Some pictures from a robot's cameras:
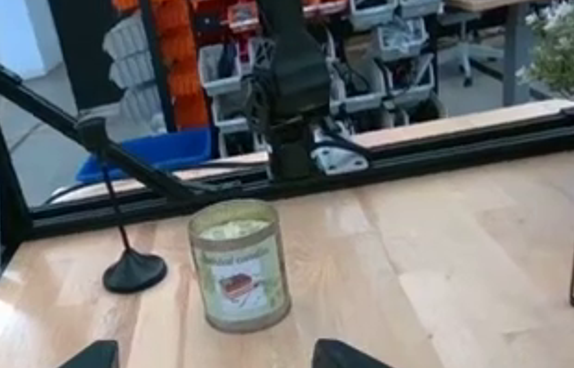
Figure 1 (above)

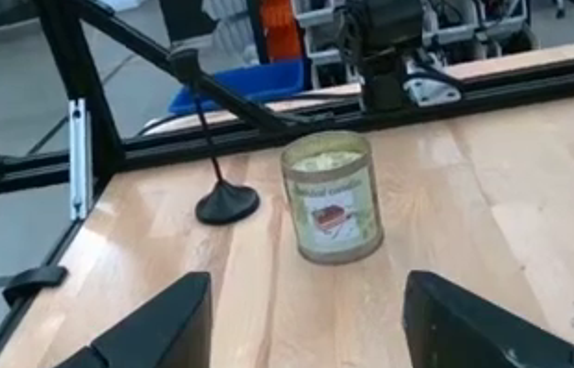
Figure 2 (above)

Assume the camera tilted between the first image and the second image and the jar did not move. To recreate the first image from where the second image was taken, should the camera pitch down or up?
up
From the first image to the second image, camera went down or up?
down
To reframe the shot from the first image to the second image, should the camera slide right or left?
left
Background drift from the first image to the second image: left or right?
right
